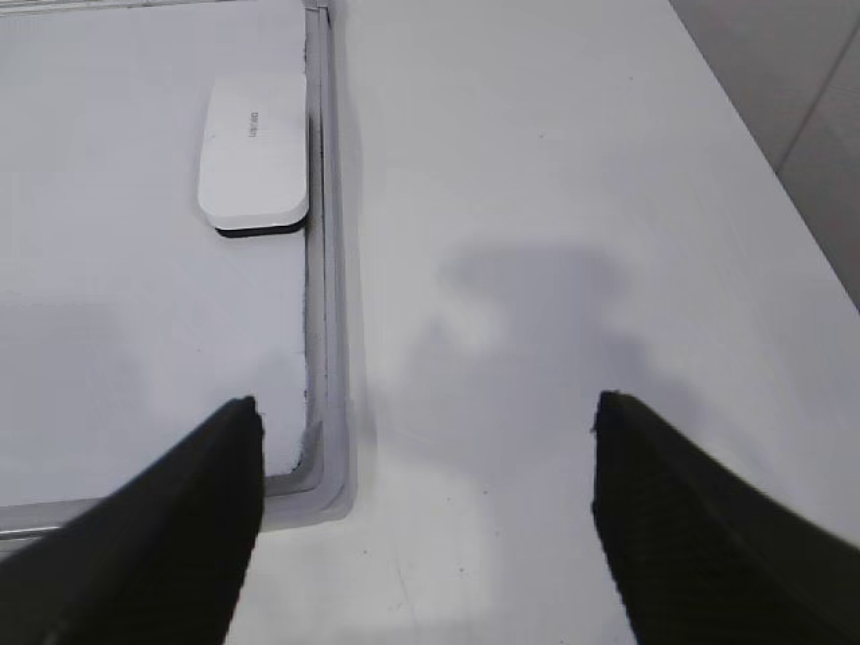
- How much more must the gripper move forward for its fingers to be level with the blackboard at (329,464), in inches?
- 5.7 in
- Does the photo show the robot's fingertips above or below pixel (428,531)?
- above
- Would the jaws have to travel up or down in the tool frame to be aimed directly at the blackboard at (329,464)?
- down
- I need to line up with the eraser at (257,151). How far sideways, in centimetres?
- 9.6 cm to the left
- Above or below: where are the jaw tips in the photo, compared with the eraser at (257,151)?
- below
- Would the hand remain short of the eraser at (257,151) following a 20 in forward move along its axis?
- no
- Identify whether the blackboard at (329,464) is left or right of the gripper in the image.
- left
